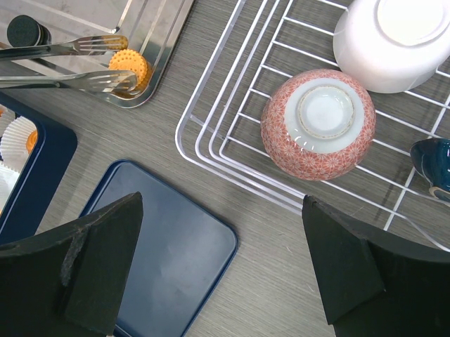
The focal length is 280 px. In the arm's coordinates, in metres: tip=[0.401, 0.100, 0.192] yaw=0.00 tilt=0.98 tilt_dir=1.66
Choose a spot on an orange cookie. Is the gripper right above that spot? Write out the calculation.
Orange cookie: at (127, 59)
Going straight down, the gripper lands at: (243, 198)
Gap right in the image ≈ -0.140 m
Gap up in the image ≈ 0.170 m
Image right, in the arm's axes = (cos(yaw), sin(yaw)) = (cos(0.00), sin(0.00)) = (1.000, 0.000)
Image up, in the arm's axes = (-sin(yaw), cos(yaw)) = (0.000, 1.000)
Move = gap right × image right + gap up × image up = -0.140 × (1.000, 0.000) + 0.170 × (0.000, 1.000) = (-0.140, 0.170) m
Goal = tip + move = (0.401, 0.100) + (-0.140, 0.170) = (0.261, 0.270) m
Length of the move = √((-0.140)² + 0.170²) = 0.220 m
Lined up (within 0.02 m)? 0.220 ≥ 0.02, so no
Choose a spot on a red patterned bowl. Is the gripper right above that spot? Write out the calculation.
Red patterned bowl: at (318, 121)
Going straight down, the gripper lands at: (243, 198)
Gap right in the image ≈ 0.072 m
Gap up in the image ≈ 0.069 m
Image right, in the arm's axes = (cos(yaw), sin(yaw)) = (cos(0.00), sin(0.00)) = (1.000, 0.000)
Image up, in the arm's axes = (-sin(yaw), cos(yaw)) = (0.000, 1.000)
Move = gap right × image right + gap up × image up = 0.072 × (1.000, 0.000) + 0.069 × (0.000, 1.000) = (0.072, 0.069) m
Goal = tip + move = (0.401, 0.100) + (0.072, 0.069) = (0.473, 0.169) m
Length of the move = √(0.072² + 0.069²) = 0.100 m
Lined up (within 0.02 m)? 0.100 ≥ 0.02, so no
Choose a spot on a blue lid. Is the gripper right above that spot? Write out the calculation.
Blue lid: at (186, 248)
Going straight down, the gripper lands at: (243, 198)
Gap right in the image ≈ -0.067 m
Gap up in the image ≈ -0.060 m
Image right, in the arm's axes = (cos(yaw), sin(yaw)) = (cos(0.00), sin(0.00)) = (1.000, 0.000)
Image up, in the arm's axes = (-sin(yaw), cos(yaw)) = (0.000, 1.000)
Move = gap right × image right + gap up × image up = -0.067 × (1.000, 0.000) + (-0.060) × (0.000, 1.000) = (-0.067, -0.060) m
Goal = tip + move = (0.401, 0.100) + (-0.067, -0.060) = (0.334, 0.040) m
Length of the move = √((-0.067)² + (-0.060)²) = 0.090 m
Lined up (within 0.02 m)? 0.090 ≥ 0.02, so no
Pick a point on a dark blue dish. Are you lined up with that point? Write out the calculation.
Dark blue dish: at (430, 154)
Going straight down, the gripper lands at: (243, 198)
Gap right in the image ≈ 0.151 m
Gap up in the image ≈ 0.035 m
Image right, in the arm's axes = (cos(yaw), sin(yaw)) = (cos(0.00), sin(0.00)) = (1.000, 0.000)
Image up, in the arm's axes = (-sin(yaw), cos(yaw)) = (0.000, 1.000)
Move = gap right × image right + gap up × image up = 0.151 × (1.000, 0.000) + 0.035 × (0.000, 1.000) = (0.151, 0.035) m
Goal = tip + move = (0.401, 0.100) + (0.151, 0.035) = (0.552, 0.135) m
Length of the move = √(0.151² + 0.035²) = 0.155 m
Lined up (within 0.02 m)? 0.155 ≥ 0.02, so no
